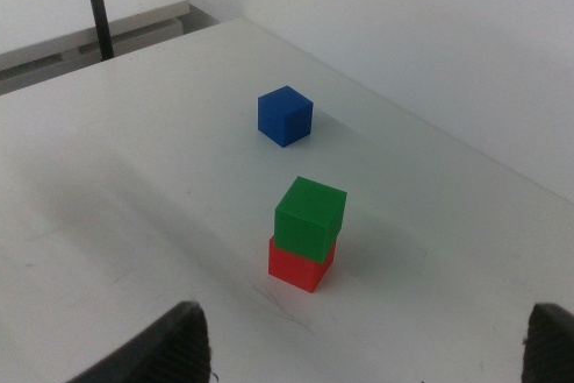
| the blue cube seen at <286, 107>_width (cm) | 6.9 |
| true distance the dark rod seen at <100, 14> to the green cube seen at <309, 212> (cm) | 58.5 |
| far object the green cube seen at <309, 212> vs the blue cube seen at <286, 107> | blue cube |
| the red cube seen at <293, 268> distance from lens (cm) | 50.8 |
